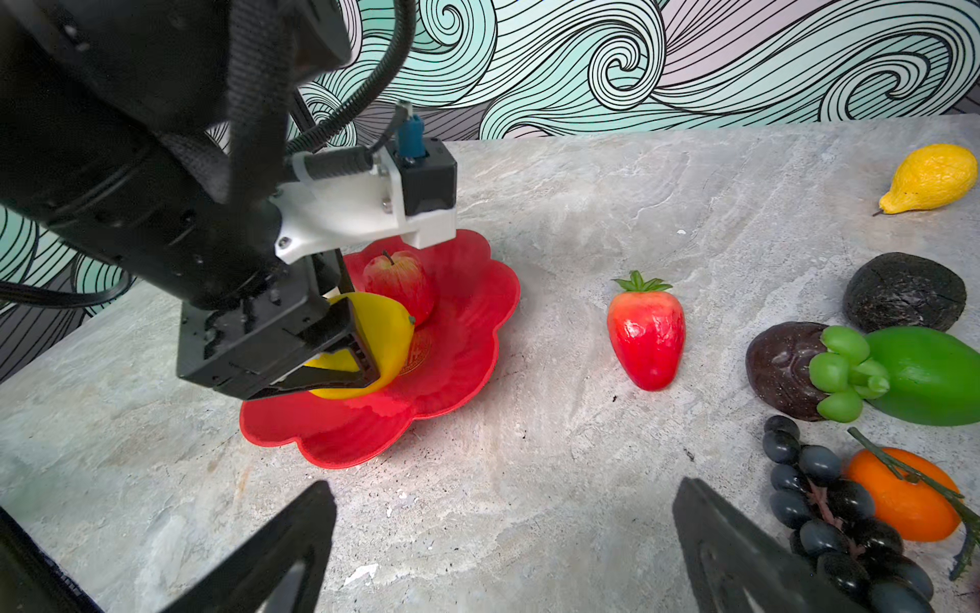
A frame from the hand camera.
To reach the green fruit at pixel (828, 364), does the strawberry at pixel (644, 320) need to go left or right, judging by the image? Format: JSON
Answer:
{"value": "right"}
To get the red flower-shaped fruit bowl at pixel (342, 432) over to the green fruit at pixel (828, 364), would it have to go right or left in the image? Format: JSON
Answer:
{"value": "right"}
The red flower-shaped fruit bowl at pixel (342, 432) doesn't move. Which way, right or left, does the dark brown fruit at pixel (781, 352) need to travel in the image to reach it? Format: JSON
Answer:
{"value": "left"}
Against the strawberry at pixel (644, 320), is the red flower-shaped fruit bowl at pixel (342, 432) down or up in the picture? Format: JSON
Answer:
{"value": "down"}
